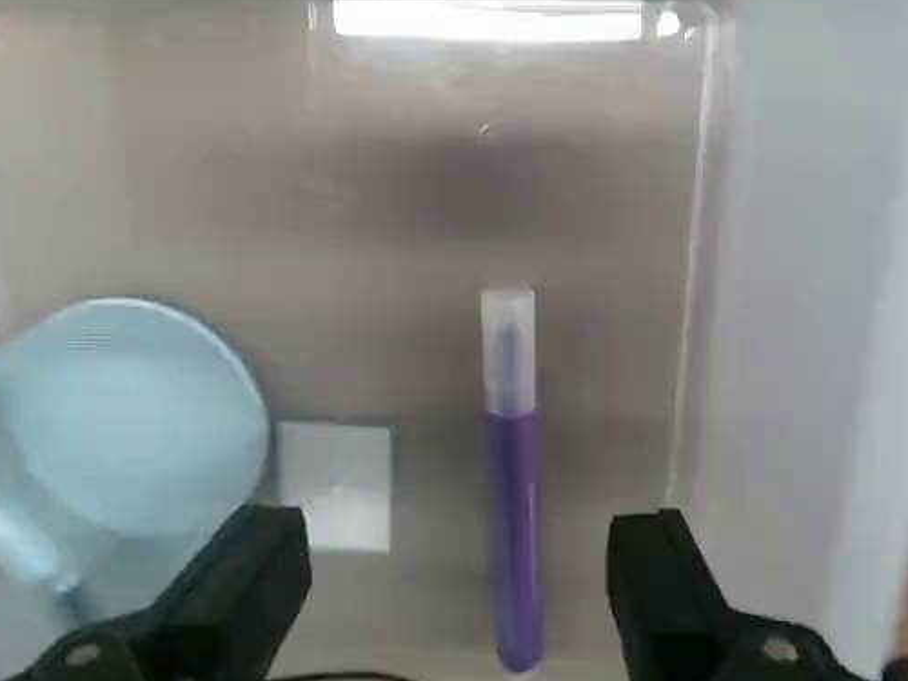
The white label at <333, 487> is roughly 3.7 centimeters across.
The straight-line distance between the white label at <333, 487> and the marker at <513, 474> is 5.9 centimeters.
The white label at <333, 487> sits 22.9 centimeters from the camera.
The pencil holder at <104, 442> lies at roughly 22.7 centimeters from the camera.
